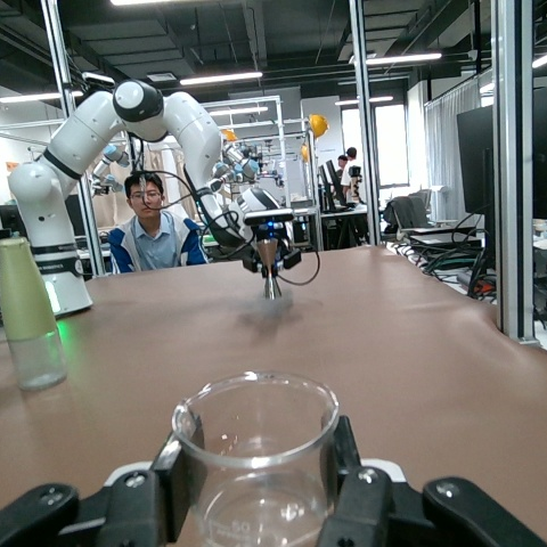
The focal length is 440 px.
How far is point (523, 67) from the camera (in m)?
0.586
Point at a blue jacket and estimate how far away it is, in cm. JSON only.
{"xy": [122, 238], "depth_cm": 217.3}
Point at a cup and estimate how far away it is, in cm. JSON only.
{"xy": [253, 433], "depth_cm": 16.1}
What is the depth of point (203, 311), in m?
1.065
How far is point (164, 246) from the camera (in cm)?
222.3
